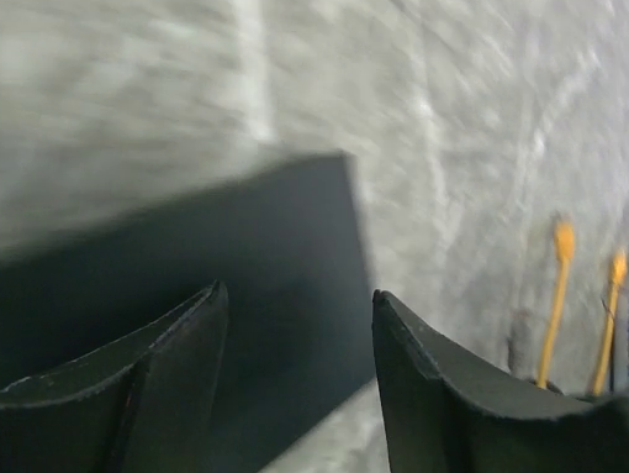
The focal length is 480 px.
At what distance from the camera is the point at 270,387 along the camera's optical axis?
180 mm

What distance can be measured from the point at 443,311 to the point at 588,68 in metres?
0.295

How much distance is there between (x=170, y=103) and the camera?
0.165m

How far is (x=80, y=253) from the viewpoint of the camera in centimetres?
13.7

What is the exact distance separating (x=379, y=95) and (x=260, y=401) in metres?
0.152

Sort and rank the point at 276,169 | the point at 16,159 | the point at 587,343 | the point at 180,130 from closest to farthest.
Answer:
1. the point at 16,159
2. the point at 180,130
3. the point at 276,169
4. the point at 587,343

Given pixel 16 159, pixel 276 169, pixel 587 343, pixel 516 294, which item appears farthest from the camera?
pixel 587 343

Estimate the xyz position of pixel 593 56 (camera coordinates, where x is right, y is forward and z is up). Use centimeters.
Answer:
(25.4, 43.6, 16.4)

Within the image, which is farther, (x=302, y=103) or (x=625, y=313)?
(x=625, y=313)

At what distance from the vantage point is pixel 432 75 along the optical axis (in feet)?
0.878

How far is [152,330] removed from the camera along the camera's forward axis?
0.105 meters

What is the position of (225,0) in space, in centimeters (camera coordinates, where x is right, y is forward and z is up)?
(-3.3, 17.7, 8.6)

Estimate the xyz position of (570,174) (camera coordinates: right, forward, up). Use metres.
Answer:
(0.221, 0.414, 0.053)

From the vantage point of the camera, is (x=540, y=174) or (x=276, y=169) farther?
(x=540, y=174)

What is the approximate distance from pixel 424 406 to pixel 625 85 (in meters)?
0.558

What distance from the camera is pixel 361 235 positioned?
0.214 metres

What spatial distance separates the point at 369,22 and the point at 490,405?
20.8 centimetres

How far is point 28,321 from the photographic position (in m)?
0.128

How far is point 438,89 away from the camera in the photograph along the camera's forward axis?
272mm

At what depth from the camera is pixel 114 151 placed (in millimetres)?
153

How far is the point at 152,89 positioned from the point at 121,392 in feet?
0.375

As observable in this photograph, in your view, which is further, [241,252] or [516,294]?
[516,294]

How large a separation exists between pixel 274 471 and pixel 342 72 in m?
0.178
